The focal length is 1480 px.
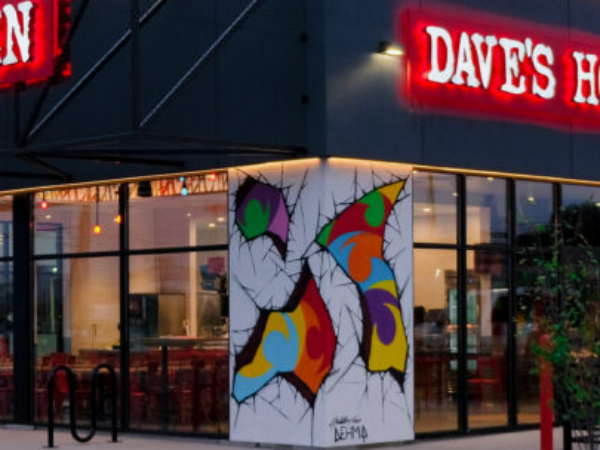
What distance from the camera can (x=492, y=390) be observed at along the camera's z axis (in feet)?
65.7

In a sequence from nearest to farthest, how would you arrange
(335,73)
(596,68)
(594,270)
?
1. (594,270)
2. (335,73)
3. (596,68)

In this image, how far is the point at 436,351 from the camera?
19.2 metres

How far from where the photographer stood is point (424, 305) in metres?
19.0

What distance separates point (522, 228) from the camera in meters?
20.6

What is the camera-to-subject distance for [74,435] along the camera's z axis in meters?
18.3

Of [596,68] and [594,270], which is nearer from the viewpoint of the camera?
[594,270]

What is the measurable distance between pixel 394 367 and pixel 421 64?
12.4 ft

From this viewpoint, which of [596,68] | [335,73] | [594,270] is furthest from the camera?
[596,68]

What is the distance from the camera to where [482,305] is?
19.9 metres

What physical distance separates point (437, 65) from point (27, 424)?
7.82m

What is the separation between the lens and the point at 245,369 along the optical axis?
60.2 ft

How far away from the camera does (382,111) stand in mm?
18268

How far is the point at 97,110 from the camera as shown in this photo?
1978 cm

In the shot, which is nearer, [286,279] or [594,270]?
[594,270]

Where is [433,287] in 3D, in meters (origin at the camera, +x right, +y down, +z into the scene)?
(1.71, 0.80, 19.17)

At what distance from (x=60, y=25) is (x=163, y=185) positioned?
3.26 meters

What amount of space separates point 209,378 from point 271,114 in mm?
3540

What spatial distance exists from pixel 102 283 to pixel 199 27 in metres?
3.87

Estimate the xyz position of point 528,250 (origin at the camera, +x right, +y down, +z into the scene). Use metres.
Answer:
(3.09, 0.35, 20.28)

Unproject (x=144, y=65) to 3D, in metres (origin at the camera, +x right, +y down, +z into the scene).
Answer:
(-2.05, -2.10, 19.39)

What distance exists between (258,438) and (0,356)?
535 centimetres

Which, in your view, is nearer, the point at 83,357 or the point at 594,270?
the point at 594,270
